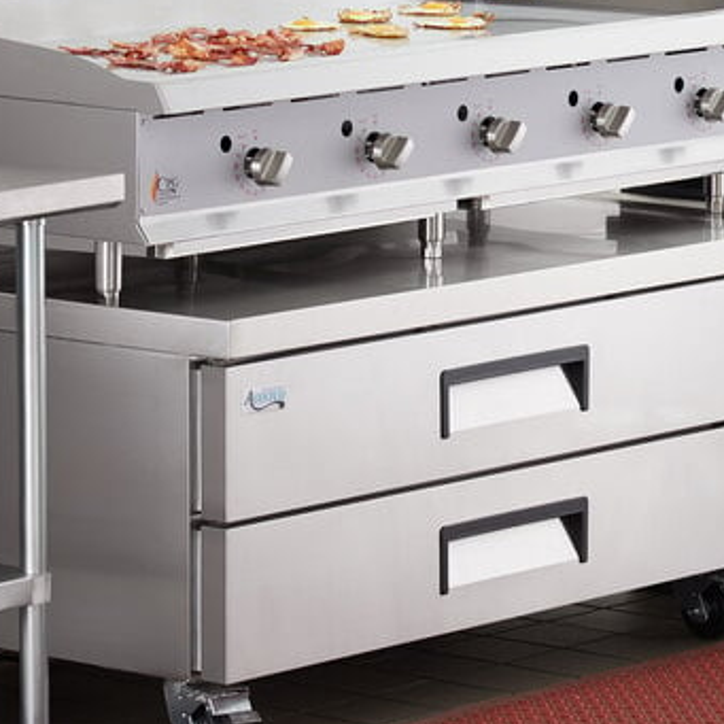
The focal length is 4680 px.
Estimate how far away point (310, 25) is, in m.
7.830
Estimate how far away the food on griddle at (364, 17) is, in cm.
791.7
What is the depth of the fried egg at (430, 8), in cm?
808.0
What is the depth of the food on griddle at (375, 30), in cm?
771.7
